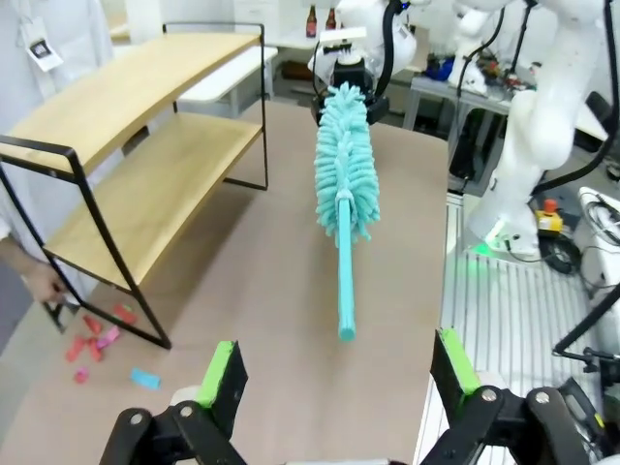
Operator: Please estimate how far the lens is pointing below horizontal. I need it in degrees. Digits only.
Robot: 47
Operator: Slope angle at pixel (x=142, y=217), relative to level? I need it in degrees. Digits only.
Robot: 1
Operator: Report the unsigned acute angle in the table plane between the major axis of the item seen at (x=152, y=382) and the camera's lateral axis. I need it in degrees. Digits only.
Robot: 13
